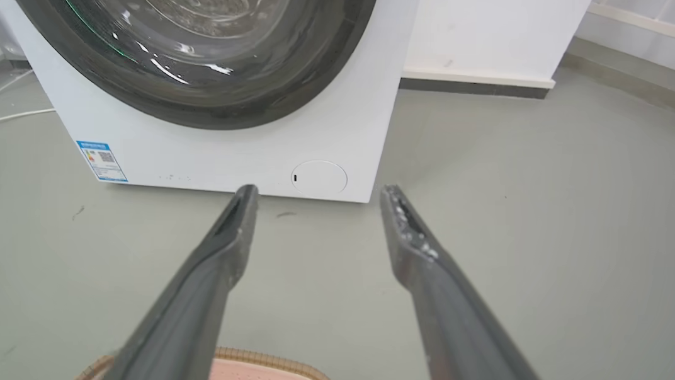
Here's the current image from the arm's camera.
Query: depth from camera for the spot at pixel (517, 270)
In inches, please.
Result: approx. 25.0 in
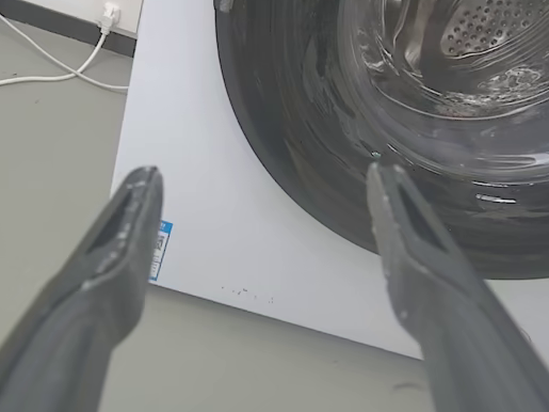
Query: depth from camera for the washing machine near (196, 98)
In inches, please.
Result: approx. 19.3 in
